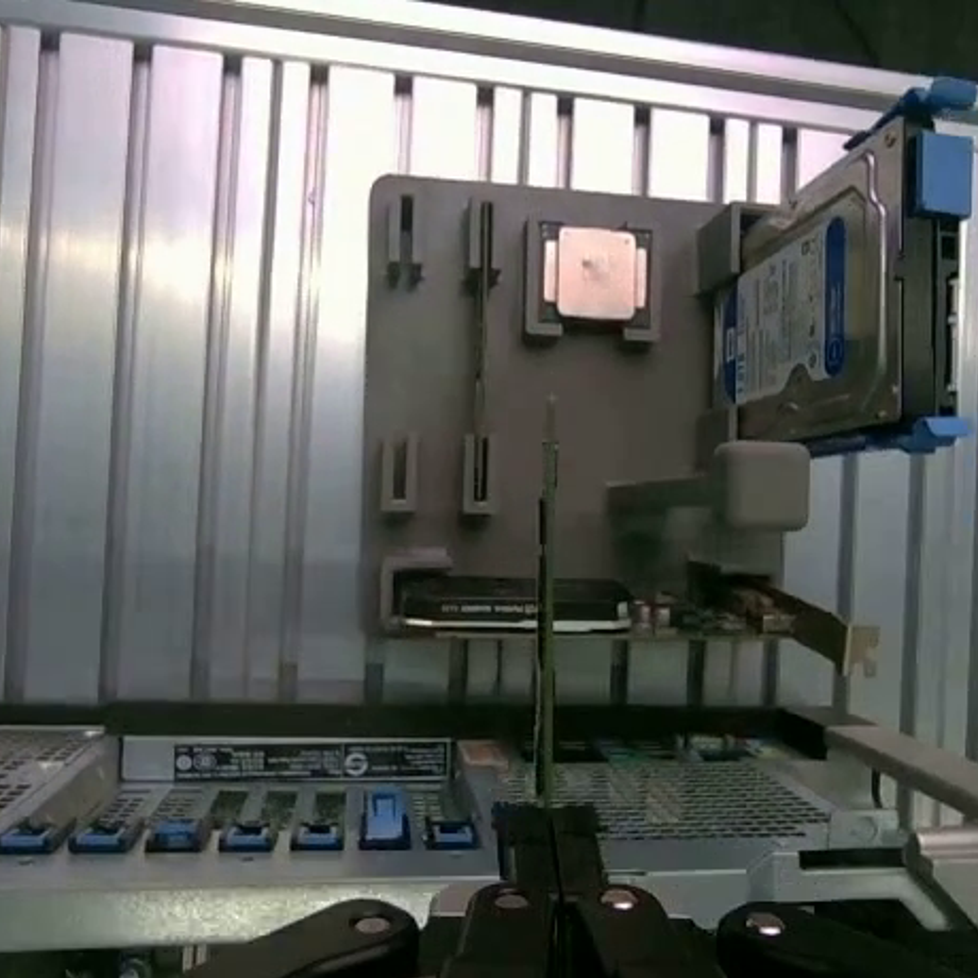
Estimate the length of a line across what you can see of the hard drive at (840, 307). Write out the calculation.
True size ≈ 10.5 cm
Endpoints: (832, 442), (850, 151)
Size in pixels = √((850 - 832)² + (442 - 151)²) = 292 px
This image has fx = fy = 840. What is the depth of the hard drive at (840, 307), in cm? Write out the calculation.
Distance from the camera = focal length · true size / size in pixels = 840 · 10.5 / 292 = 30.2 cm
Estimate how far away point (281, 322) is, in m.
0.39
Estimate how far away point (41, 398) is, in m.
0.37
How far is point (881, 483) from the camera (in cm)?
44.1
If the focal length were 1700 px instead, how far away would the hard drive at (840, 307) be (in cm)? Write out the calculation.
Distance from the camera = focal length · true size / size in pixels = 1700 · 10.5 / 292 = 61.1 cm
